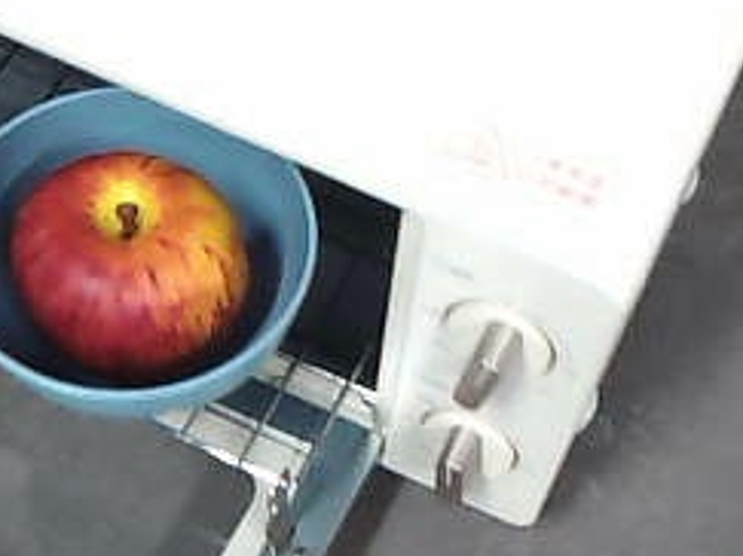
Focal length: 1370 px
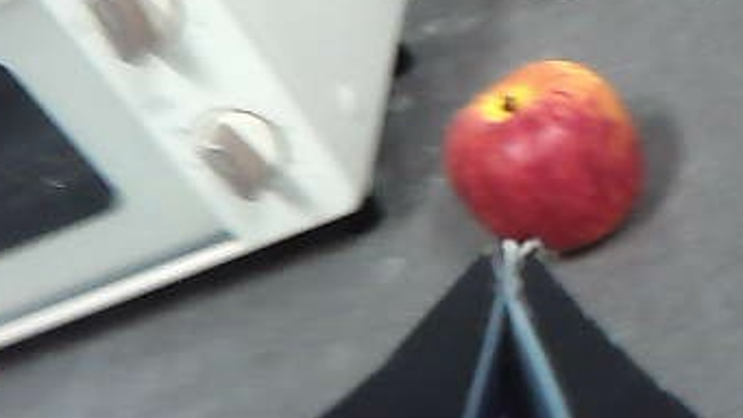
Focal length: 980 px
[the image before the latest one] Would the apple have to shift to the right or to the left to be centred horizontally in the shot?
Right
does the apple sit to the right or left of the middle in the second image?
Right
